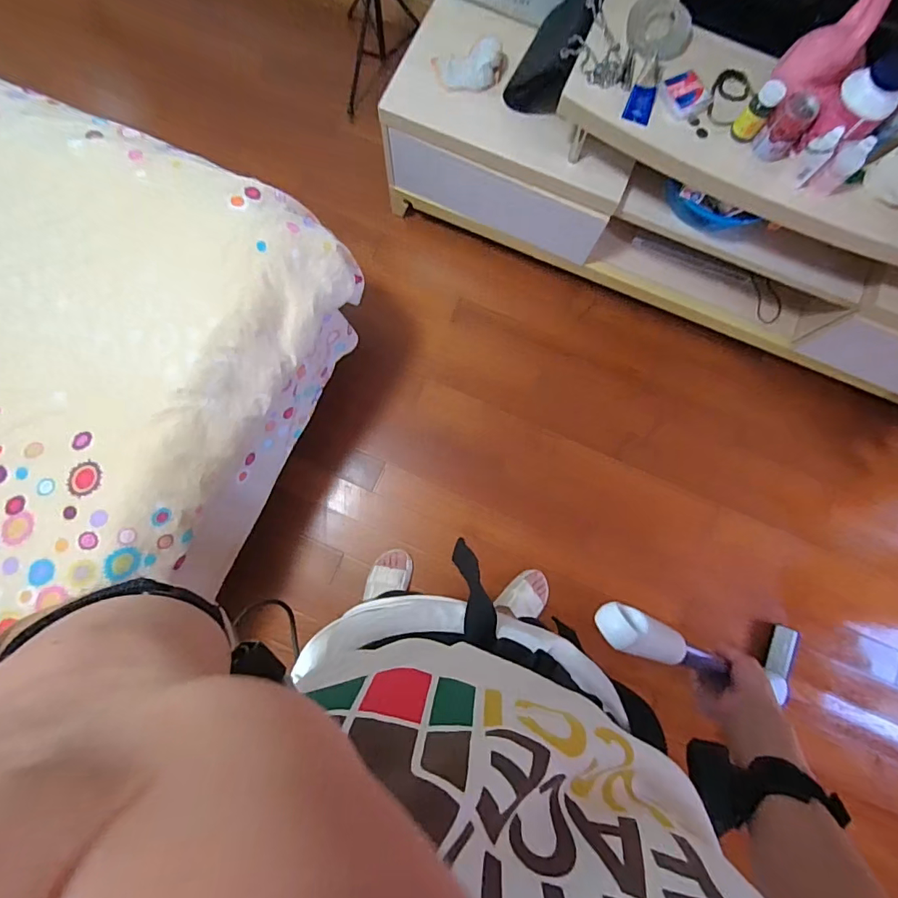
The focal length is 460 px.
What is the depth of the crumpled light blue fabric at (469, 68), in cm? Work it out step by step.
Endpoints: (440, 82), (504, 54)
Real span ≈ 16.3 cm
Span in the image = √((504 − 440)² + (82 − 54)²) = 70 px
Distance from the camera = focal length × real span / span in the image = 460 × 16.3 / 70 = 107.1 cm
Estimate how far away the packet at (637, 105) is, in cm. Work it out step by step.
Endpoints: (654, 85), (640, 125)
Real span ≈ 8.3 cm
Span in the image = √((654 − 640)² + (125 − 85)²) = 42 px
Distance from the camera = focal length × real span / span in the image = 460 × 8.3 / 42 = 90.9 cm
